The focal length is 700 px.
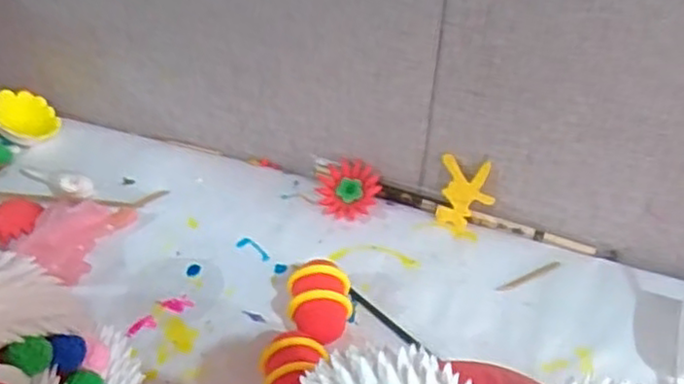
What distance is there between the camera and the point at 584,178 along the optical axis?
477mm

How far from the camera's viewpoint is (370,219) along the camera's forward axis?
0.526 m

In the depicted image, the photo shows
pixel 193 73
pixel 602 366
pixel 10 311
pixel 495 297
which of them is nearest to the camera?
pixel 10 311

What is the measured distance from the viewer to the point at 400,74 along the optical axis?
0.482 metres

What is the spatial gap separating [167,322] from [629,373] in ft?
0.962

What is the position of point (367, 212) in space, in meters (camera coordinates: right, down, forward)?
(0.019, 0.015, 0.529)

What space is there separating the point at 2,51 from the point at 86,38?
100 mm

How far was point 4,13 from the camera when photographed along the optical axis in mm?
580

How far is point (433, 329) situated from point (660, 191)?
176mm

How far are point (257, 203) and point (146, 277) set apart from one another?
0.336ft

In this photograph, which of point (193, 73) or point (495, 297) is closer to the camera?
point (495, 297)

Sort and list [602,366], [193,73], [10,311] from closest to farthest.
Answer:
[10,311] < [602,366] < [193,73]

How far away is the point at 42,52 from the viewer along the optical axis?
1.947ft

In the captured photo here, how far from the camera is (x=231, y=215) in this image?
532 millimetres

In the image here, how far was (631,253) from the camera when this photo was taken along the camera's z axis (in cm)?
50.1

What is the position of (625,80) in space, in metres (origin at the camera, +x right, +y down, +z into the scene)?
(0.174, -0.068, 0.427)

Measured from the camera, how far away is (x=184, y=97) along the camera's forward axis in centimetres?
56.4

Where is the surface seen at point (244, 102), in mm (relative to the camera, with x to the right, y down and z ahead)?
(-76, -70, 547)

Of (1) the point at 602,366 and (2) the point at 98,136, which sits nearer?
(1) the point at 602,366

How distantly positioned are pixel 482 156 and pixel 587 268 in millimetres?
110

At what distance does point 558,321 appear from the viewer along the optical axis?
0.465 meters

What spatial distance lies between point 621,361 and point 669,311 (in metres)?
0.055
